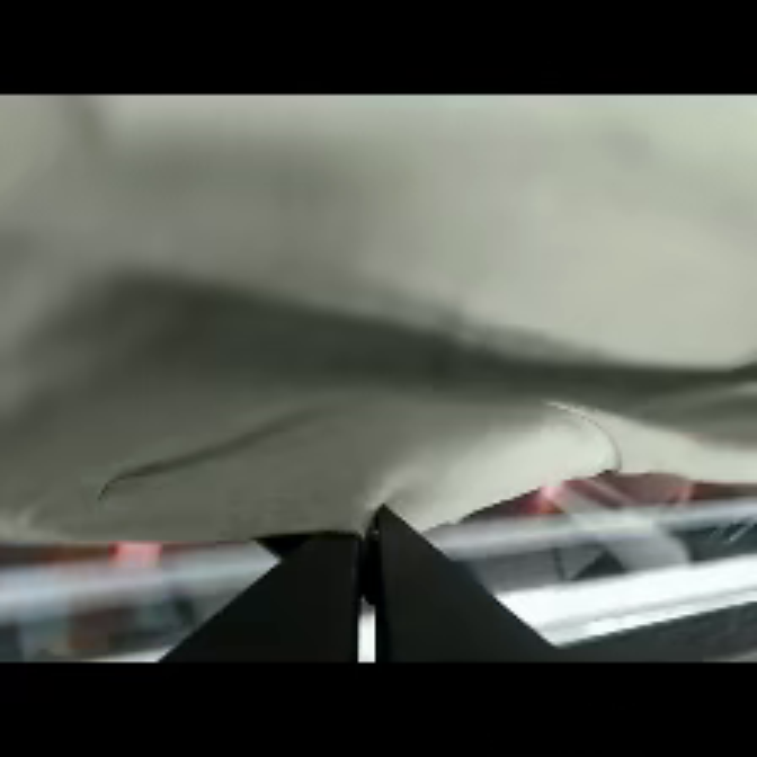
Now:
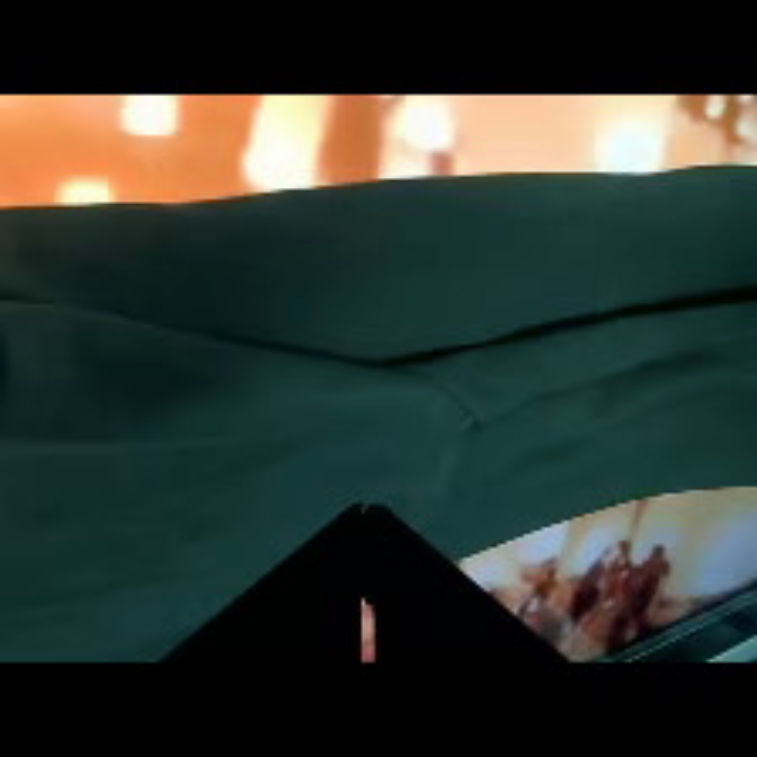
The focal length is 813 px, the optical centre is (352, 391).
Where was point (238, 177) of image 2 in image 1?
out of view
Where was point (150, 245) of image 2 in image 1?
out of view
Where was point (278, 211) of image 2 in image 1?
out of view
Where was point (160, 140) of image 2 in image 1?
out of view
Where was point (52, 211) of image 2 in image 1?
out of view
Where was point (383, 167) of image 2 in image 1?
out of view
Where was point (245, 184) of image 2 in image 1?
out of view
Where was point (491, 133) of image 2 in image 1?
out of view
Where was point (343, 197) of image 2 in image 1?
out of view
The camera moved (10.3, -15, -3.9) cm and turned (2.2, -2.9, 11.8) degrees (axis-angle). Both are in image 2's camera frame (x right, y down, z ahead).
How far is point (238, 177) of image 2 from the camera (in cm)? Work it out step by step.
In image 1: out of view, so can't triangulate
Estimated depth ≈ 27.1 cm
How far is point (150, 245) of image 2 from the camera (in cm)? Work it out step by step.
In image 1: out of view, so can't triangulate
Estimated depth ≈ 25.9 cm
